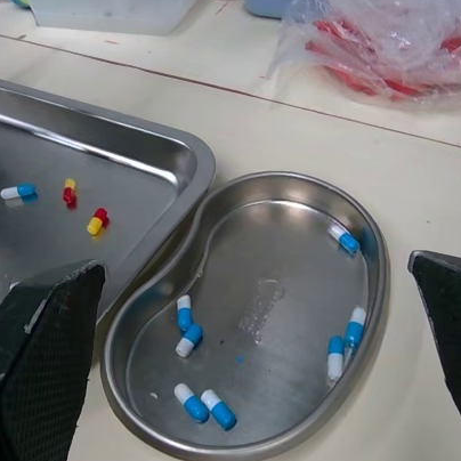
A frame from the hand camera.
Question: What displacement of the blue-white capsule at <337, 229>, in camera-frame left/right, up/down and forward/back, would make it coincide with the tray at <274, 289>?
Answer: Left: 3.9cm, then down: 3.3cm, then back: 1.7cm

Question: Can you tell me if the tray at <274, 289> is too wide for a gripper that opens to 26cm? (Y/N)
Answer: N

